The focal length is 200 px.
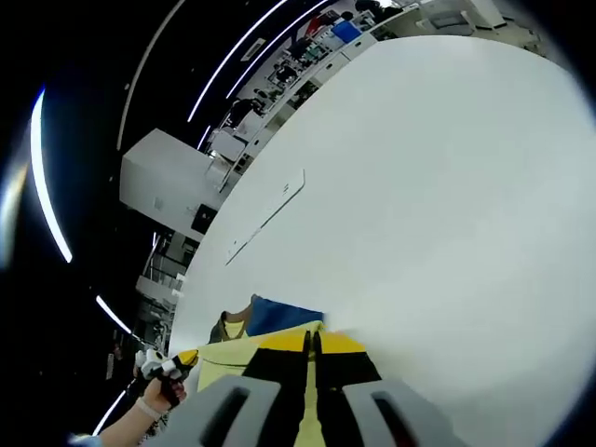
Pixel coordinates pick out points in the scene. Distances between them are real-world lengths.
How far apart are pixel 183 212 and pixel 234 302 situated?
288.7 centimetres

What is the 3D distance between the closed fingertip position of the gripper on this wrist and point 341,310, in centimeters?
2.0

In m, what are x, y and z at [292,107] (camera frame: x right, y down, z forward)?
(-0.361, -3.058, 3.869)

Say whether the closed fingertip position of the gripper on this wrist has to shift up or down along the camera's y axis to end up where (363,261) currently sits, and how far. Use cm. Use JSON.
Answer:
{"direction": "up", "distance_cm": 3.7}

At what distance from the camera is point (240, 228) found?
484 millimetres

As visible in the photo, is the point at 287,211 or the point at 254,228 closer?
the point at 287,211

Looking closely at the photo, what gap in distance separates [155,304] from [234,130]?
5.077 m

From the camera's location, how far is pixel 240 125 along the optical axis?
6.061ft

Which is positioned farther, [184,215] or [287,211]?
[184,215]

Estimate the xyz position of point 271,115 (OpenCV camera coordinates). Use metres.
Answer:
(-0.419, -1.390, 1.900)

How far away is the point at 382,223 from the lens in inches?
5.82

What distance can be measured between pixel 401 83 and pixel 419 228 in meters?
0.254

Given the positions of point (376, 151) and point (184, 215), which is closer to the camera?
point (376, 151)

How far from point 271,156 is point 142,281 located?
591.3 centimetres

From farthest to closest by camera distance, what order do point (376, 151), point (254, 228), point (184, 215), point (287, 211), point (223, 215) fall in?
point (184, 215), point (223, 215), point (254, 228), point (287, 211), point (376, 151)

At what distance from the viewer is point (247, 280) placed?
30.7 cm

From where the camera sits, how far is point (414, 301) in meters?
0.102

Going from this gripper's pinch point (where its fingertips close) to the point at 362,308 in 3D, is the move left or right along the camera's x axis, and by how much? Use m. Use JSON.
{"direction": "right", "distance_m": 0.027}

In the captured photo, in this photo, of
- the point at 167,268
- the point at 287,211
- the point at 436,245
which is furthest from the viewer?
the point at 167,268

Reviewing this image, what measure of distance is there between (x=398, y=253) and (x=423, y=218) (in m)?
0.031

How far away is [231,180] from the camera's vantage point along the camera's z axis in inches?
100.20

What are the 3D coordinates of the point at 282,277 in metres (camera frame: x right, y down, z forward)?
(-0.030, 0.047, 0.229)

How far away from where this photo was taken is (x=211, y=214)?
244.7cm

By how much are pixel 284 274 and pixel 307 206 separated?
9.3 centimetres

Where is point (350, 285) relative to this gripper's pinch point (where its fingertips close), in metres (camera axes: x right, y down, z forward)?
(0.021, -0.018, 0.019)

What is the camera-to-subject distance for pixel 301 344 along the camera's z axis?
0.094 meters

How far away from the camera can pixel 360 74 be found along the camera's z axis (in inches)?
14.17
